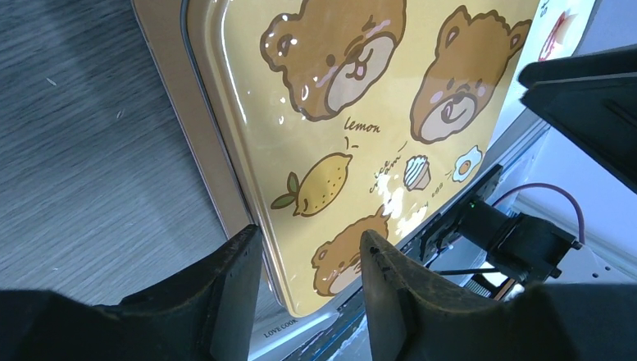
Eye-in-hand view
[INFO] est. distance the spot at 115,108 to the spot at 556,221 (m): 0.840
[INFO] the spot at 339,194 vs the spot at 556,221 closest: spot at 339,194
[INFO] the spot at 29,226 range from camera (m): 0.139
[INFO] measured depth of the spot at 115,108 (m): 0.139
